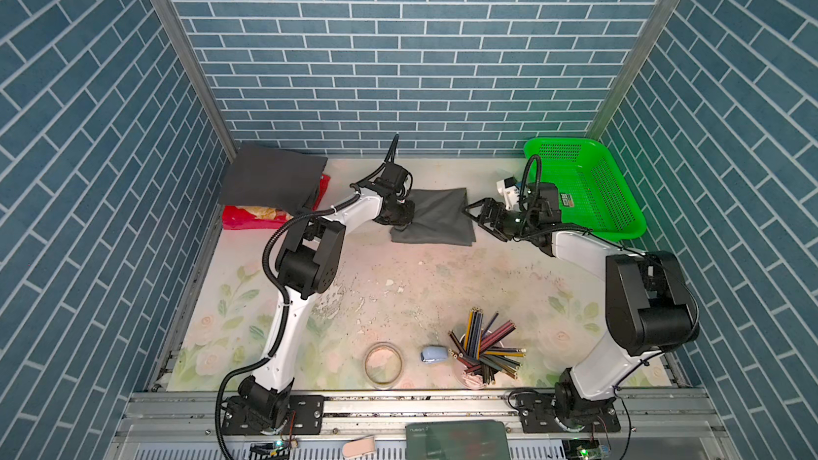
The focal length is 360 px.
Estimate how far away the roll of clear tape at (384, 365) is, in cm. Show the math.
Endpoints: (363, 365), (404, 365)
Actual span ≈ 9.1 cm
Span in the image = 404 - 363 = 41 px
Distance = focal length × actual span / span in the image = 360 × 9.1 / 41 = 79.9 cm
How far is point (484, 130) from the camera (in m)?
1.193
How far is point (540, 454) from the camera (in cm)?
71.5
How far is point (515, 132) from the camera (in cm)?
120.2
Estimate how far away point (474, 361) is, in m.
0.753
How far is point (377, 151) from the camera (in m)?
1.262
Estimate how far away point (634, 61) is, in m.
0.982
